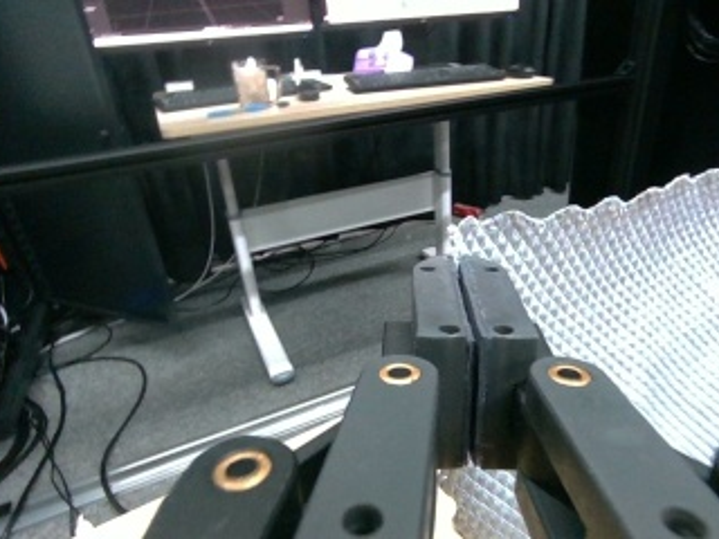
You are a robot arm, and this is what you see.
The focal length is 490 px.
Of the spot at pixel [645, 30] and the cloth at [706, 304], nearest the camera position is the cloth at [706, 304].
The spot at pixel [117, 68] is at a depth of 1.6 metres.
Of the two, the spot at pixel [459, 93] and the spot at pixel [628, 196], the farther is the spot at pixel [628, 196].
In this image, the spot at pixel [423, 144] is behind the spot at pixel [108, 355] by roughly 0.3 metres.
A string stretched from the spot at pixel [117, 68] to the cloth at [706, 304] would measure 1.8 metres.
